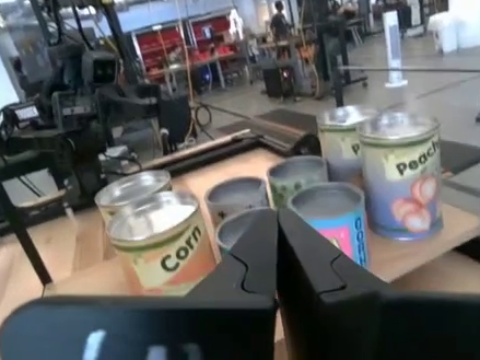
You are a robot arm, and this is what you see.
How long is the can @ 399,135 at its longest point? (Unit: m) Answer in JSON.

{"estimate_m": 0.119}

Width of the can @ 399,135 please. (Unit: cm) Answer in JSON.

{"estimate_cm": 6.3}

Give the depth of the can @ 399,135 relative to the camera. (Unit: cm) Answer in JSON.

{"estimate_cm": 29.1}

